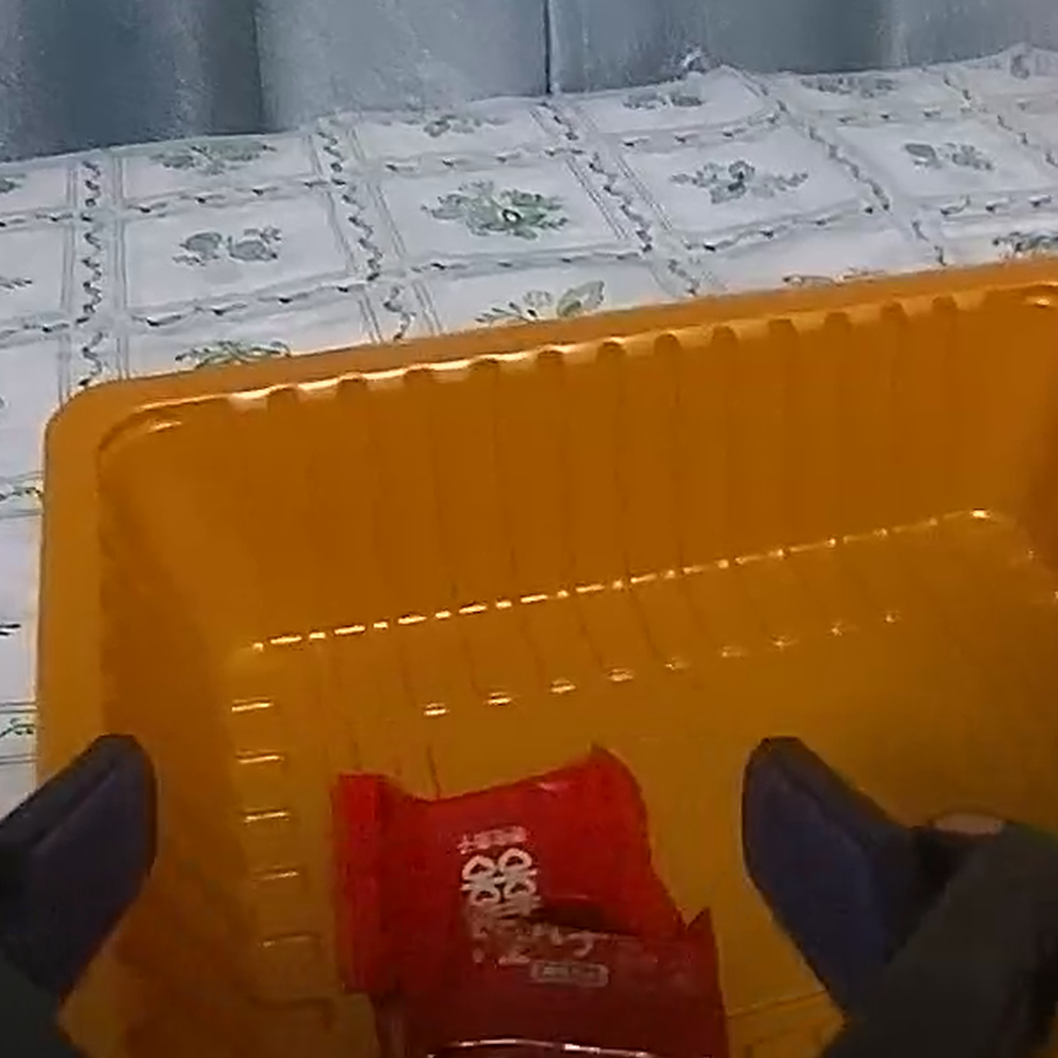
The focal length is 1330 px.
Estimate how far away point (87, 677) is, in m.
0.230
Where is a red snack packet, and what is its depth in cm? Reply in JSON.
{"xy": [560, 840], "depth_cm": 24.3}
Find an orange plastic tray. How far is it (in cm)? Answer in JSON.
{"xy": [915, 529], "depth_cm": 34.5}
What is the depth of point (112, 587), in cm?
25.6
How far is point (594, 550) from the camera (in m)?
0.329
